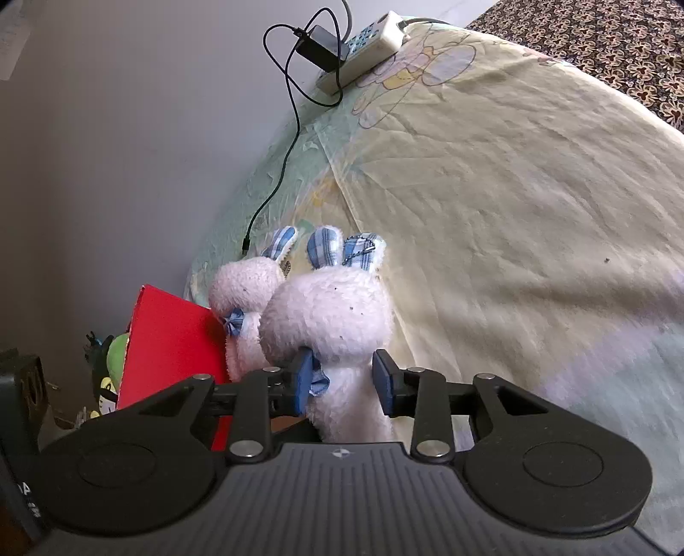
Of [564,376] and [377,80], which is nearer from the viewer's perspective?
[564,376]

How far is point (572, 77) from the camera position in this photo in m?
0.134

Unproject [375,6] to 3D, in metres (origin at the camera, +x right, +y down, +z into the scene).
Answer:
(0.060, -0.487, 0.413)

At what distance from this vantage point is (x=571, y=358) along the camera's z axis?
0.336 ft

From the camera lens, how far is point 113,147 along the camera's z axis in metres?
0.506

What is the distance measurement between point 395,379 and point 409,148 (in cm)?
20.1

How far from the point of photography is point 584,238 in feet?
0.371

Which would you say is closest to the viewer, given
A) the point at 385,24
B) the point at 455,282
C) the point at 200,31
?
the point at 455,282

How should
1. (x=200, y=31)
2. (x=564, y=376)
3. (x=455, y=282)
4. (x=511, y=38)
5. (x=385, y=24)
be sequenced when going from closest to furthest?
(x=564, y=376) → (x=455, y=282) → (x=385, y=24) → (x=511, y=38) → (x=200, y=31)

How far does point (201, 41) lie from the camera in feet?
1.346

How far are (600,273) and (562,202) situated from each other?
4.3 cm

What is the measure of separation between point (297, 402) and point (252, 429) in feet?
0.105

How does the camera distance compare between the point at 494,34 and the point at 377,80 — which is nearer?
the point at 377,80

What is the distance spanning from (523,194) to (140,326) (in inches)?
13.02

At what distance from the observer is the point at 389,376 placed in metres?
0.103

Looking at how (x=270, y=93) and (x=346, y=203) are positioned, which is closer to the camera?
(x=346, y=203)

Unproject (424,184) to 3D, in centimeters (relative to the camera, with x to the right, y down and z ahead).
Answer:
(5.7, -6.5, 21.2)

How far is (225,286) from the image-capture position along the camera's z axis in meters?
0.263

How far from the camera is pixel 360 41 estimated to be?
35.8cm

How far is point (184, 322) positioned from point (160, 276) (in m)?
0.592

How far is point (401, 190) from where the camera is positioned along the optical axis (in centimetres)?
22.9

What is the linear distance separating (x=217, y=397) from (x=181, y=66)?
1.999 ft

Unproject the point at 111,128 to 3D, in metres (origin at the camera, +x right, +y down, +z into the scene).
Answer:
(-0.478, -0.309, 0.476)
